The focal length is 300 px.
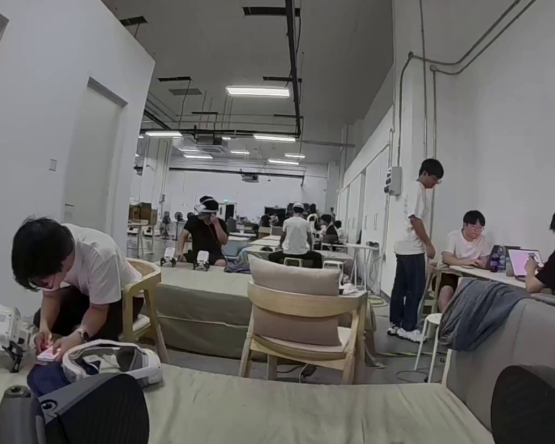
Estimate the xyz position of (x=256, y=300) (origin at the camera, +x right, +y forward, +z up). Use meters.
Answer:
(-0.096, 1.308, -0.342)

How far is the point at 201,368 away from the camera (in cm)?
182.6

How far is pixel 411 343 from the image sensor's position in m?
2.386

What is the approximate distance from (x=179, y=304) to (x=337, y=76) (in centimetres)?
761.6

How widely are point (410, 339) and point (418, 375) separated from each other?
79.8cm

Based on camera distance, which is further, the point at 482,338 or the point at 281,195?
the point at 281,195

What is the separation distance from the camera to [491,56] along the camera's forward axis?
241.5 cm

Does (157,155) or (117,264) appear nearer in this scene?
(117,264)

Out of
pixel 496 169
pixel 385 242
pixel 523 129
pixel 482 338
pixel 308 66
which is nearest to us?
pixel 482 338

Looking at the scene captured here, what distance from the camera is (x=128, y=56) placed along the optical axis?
312.7 centimetres

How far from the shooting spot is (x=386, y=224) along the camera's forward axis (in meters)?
4.323

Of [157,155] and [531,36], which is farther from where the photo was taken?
[157,155]

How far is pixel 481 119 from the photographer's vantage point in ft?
8.926

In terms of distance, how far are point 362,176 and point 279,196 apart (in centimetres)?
227.0

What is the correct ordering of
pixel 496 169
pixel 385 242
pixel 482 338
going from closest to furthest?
pixel 482 338 < pixel 496 169 < pixel 385 242

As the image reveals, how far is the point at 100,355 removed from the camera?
2.631 feet

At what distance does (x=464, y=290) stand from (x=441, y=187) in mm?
2947

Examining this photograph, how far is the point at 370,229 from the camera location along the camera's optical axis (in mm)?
5264

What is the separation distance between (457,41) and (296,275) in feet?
13.195

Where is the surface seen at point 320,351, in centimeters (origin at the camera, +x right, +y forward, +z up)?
(18.3, 127.7, -58.0)

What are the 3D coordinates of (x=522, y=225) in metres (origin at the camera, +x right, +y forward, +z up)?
(2.026, 1.990, -0.029)

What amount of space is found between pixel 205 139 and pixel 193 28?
9.749 feet

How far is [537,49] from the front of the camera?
1.648 m
